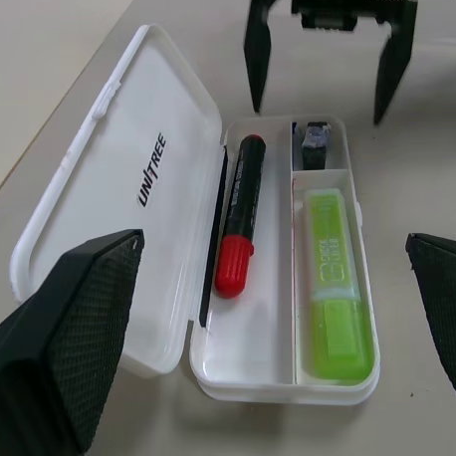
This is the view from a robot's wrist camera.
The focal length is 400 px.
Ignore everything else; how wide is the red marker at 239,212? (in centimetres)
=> 1.7 cm
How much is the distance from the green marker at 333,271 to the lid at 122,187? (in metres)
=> 0.113 m
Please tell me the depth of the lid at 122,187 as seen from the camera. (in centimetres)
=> 17.6 cm
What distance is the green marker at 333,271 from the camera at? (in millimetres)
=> 207 mm
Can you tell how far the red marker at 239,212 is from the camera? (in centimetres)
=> 22.8 cm
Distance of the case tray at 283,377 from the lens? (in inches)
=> 6.9 in
